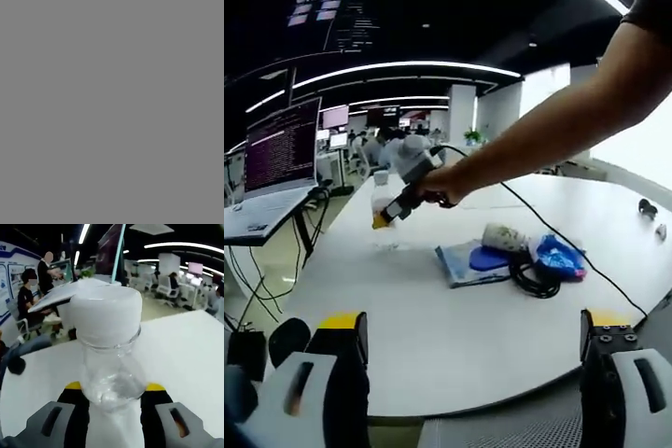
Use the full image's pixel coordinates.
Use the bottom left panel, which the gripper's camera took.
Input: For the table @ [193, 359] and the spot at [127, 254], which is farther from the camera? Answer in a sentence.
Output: Between the table @ [193, 359] and the spot at [127, 254], the one lying at greater depth is the spot at [127, 254].
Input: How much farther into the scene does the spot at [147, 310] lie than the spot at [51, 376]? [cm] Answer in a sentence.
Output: The spot at [147, 310] sits deeper in the scene than the spot at [51, 376], by 205cm.
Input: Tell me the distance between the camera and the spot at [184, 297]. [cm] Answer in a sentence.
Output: The photo places the spot at [184, 297] at a depth of 229cm.
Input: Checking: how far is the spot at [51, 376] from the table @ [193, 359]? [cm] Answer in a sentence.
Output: The estimated distance from the table @ [193, 359] to the spot at [51, 376] is 37cm.
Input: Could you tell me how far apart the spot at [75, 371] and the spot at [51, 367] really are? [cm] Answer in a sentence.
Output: The vector from the spot at [75, 371] to the spot at [51, 367] has a length of 7cm.
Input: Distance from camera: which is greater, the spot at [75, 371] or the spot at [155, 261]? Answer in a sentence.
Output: Checking the spot at [75, 371] against the spot at [155, 261], the farther from the camera turns out to be the spot at [155, 261].
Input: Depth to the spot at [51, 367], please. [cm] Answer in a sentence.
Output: The spot at [51, 367] appears at a camera distance of 22cm.
